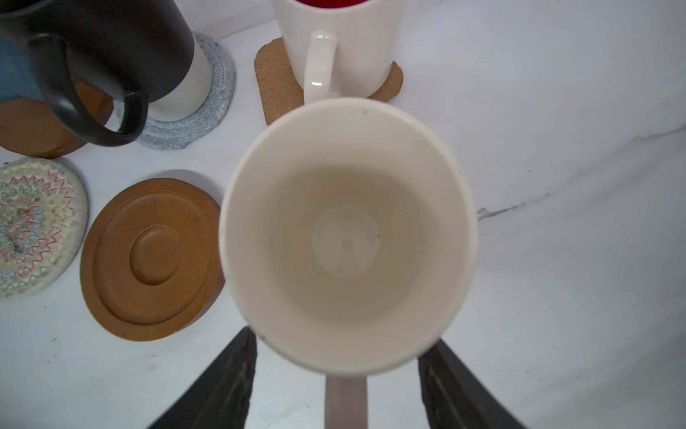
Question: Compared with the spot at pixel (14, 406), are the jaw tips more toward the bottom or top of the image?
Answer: top

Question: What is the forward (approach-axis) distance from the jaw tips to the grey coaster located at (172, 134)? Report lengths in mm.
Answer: roughly 136 millimeters

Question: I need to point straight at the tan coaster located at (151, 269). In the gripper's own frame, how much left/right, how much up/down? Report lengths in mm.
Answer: left by 136 millimeters / down by 30 millimeters

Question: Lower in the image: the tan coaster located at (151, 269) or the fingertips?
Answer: the fingertips

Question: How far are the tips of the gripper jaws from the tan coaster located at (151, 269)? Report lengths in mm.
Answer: roughly 158 millimeters

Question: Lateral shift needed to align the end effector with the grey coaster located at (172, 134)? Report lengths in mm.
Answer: left by 135 millimeters

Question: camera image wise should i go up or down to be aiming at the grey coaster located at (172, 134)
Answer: up

